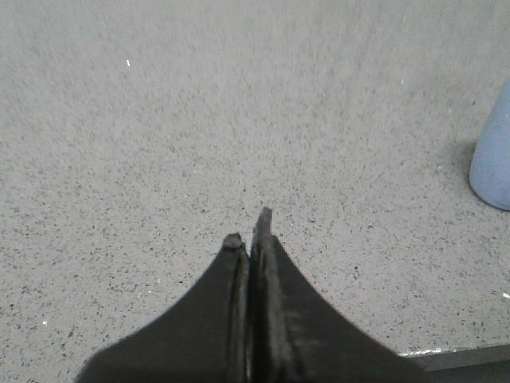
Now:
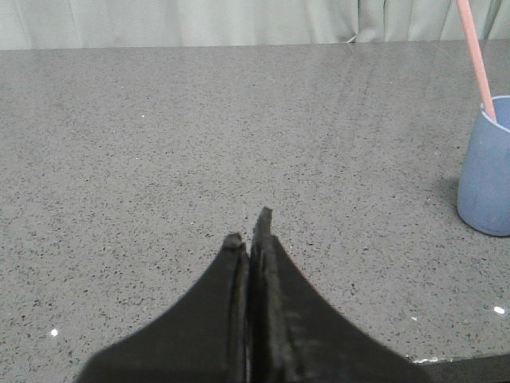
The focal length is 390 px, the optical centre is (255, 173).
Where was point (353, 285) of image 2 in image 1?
[356, 268]
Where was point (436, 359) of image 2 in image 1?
[439, 350]
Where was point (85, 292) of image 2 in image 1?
[75, 277]
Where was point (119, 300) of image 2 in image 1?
[111, 286]
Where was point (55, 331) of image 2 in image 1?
[46, 321]
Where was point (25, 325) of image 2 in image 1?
[14, 314]
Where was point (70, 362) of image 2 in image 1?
[63, 356]
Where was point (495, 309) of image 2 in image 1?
[502, 294]
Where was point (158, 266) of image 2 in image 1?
[151, 248]
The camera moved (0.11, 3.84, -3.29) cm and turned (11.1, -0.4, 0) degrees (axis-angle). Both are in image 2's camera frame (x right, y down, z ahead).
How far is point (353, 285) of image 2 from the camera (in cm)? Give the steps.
Match in image 1: (356, 268)
Lens distortion: small
Corrected for the turn = (356, 268) rotated by (-11.1, 0.4, 0) degrees = (366, 353)
Parallax in y = 353 - 285 = 68 px
Pixels from centre = 353 - 173 = 180 px
Depth = (focal length · move down - pixels from centre · move ahead) / parallax = (390 · 3.84 - 180 · (-3.29)) / 68 = (1497.6 - (-592.2)) / 68 = 2089.8 / 68 = 30.7 cm
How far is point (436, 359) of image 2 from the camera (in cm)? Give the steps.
Match in image 1: (439, 350)
Lens distortion: small
Corrected for the turn = (439, 350) rotated by (-11.1, 0.4, 0) degrees = (464, 452)
Parallax in y = 452 - 359 = 93 px
Pixels from centre = 452 - 173 = 279 px
Depth = (focal length · move down - pixels from centre · move ahead) / parallax = (390 · 3.84 - 279 · (-3.29)) / 93 = (1497.6 - (-917.91)) / 93 = 2415.51 / 93 = 26.0 cm
